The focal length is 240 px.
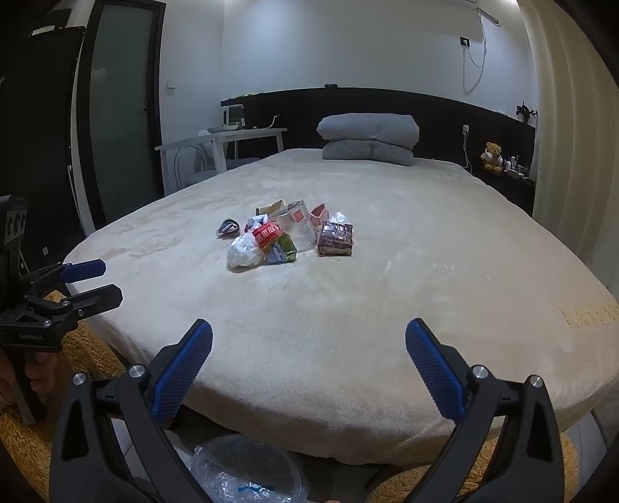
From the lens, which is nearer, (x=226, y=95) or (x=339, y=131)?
(x=339, y=131)

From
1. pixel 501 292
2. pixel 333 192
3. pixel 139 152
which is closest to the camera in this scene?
pixel 501 292

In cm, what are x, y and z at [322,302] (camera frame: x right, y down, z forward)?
(2.0, 5.7, 29.1)

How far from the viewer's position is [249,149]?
6.805 ft

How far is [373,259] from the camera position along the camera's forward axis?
369mm

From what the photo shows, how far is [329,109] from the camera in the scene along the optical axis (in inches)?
68.49

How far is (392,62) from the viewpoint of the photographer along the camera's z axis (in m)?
1.401

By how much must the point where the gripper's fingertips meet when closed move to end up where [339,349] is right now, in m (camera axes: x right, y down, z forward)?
(0.033, 0.063, 0.110)

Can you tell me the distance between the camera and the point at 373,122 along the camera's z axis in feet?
4.391

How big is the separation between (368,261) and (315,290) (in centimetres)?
10.7

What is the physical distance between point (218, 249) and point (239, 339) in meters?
0.210

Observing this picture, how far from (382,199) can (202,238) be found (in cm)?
49.4

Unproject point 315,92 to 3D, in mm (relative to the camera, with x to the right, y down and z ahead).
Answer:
(74, -1412, 1689)

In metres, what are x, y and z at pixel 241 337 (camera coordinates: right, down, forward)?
(-0.078, 0.096, 0.263)

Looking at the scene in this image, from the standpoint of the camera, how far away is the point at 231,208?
0.603 meters

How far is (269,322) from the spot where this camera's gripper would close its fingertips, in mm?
158

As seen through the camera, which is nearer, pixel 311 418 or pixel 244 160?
pixel 311 418

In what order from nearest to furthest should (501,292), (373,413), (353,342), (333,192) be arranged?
(373,413) < (353,342) < (501,292) < (333,192)

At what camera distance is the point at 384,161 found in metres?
1.426

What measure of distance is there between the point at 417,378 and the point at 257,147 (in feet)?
7.378

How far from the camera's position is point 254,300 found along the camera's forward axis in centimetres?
30.3

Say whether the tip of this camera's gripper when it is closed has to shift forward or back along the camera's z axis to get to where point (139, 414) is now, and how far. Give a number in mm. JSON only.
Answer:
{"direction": "back", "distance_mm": 83}

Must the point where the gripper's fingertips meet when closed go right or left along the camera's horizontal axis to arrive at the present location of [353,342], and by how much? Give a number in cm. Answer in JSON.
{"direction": "right", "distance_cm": 4.9}

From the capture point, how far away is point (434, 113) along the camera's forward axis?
58.55 inches

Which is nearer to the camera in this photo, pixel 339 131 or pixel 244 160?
pixel 339 131

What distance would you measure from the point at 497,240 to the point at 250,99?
7.428 ft

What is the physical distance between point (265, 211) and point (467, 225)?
48.6 centimetres
